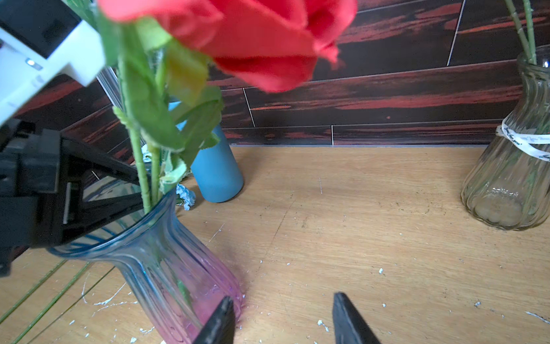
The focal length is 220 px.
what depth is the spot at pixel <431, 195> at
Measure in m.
Its depth is about 0.398 m.
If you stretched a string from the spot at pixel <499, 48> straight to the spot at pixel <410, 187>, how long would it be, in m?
Approximately 0.267 m.
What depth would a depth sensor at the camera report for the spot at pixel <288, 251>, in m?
About 0.368 m.
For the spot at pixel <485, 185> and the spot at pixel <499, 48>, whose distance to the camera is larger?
I think the spot at pixel <499, 48>.
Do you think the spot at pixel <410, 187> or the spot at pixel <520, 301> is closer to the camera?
Looks like the spot at pixel <520, 301>.
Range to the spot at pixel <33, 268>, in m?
About 0.460 m.
